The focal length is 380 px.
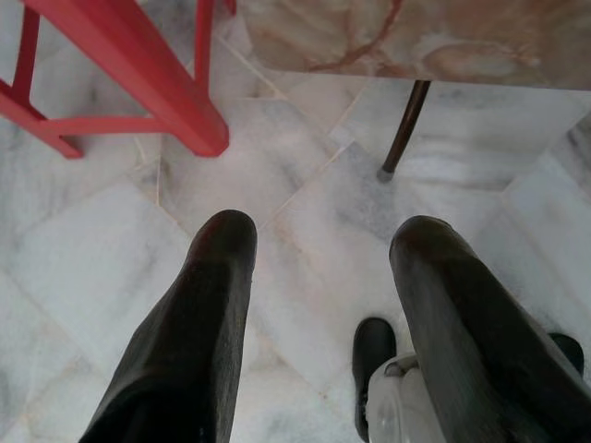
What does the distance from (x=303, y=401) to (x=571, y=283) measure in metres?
0.497

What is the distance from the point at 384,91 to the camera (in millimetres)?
695

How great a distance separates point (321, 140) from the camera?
693 millimetres

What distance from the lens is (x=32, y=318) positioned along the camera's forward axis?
2.291 feet

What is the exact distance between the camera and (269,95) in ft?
2.339

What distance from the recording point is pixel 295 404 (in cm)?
63.3

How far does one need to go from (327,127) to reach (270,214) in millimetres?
194

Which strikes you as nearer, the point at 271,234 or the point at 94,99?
the point at 271,234

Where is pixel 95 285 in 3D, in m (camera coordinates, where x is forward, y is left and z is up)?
(0.694, 0.382, -0.119)

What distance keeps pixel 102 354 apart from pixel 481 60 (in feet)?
2.435

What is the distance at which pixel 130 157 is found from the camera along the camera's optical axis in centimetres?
72.1

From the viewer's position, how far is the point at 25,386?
2.237ft

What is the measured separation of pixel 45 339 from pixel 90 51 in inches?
21.67

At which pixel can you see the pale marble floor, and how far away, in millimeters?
[102, 259], 699 millimeters

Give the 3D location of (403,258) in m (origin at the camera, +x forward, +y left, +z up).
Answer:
(0.095, -0.026, -0.009)

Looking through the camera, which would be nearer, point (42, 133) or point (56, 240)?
point (42, 133)

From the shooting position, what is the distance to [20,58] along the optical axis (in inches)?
24.68
